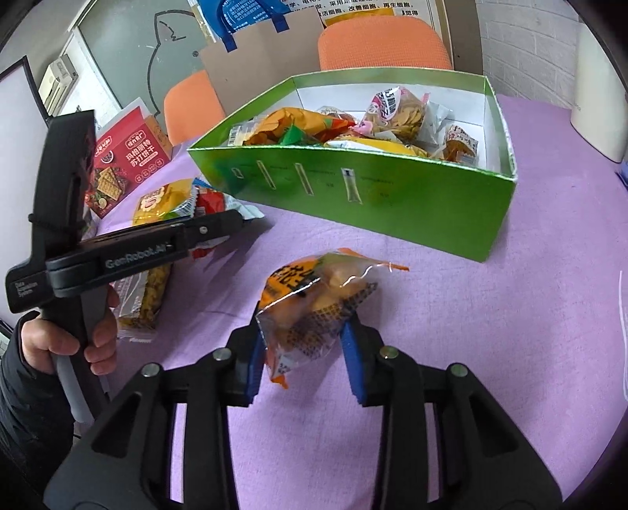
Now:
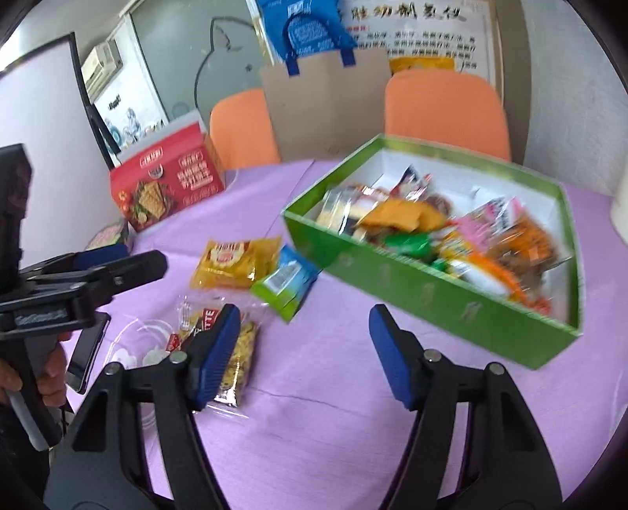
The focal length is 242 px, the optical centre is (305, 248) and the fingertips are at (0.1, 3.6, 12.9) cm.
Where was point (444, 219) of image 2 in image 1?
[331, 119]
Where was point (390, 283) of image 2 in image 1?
[273, 178]
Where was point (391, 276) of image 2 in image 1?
[269, 169]
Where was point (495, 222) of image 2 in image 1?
[385, 109]
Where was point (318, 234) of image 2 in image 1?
[212, 153]
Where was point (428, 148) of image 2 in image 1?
[339, 75]
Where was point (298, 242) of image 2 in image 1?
[204, 170]
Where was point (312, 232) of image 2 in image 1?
[207, 154]
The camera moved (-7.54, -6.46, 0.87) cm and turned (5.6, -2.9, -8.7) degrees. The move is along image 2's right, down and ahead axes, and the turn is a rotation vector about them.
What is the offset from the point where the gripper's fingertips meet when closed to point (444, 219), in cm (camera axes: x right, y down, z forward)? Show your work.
Match in image 1: (331, 119)
Lens distortion: too large to triangulate
Depth ~ 19.1 cm
Right of the camera ~ 12.5 cm
Down from the camera ~ -2.6 cm
From the fingertips = (right, down, depth) - fingertips = (12.5, -2.6, 19.1) - (0.1, 3.6, 12.9) = (12.4, -6.2, 6.2) cm
If I closed now, would that point be between the fingertips? no
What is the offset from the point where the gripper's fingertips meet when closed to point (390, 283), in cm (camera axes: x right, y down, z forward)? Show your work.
Match in image 1: (273, 178)
Lens distortion: small
With the camera's turn undone = (273, 178) rotated by (-5.6, 2.9, 8.7) degrees = (295, 200)
Parallax in x = 295 - 390 = -95 px
Pixels from centre = 295 - 305 = -10 px
Depth = (focal length * move right - pixels from centre * move ahead) / parallax = (242 * (-7.54) - (-10) * 0.87) / (-95) = (-1824.68 - (-8.7)) / (-95) = -1815.98 / (-95) = 19.1 cm
Right of the camera ~ 7.1 cm
Down from the camera ~ 2.9 cm
From the fingertips = (right, down, depth) - fingertips = (7.1, 2.9, 19.1) - (0.1, 3.6, 12.9) = (7.0, -0.7, 6.2) cm
If I closed now, would that point be between the fingertips? no
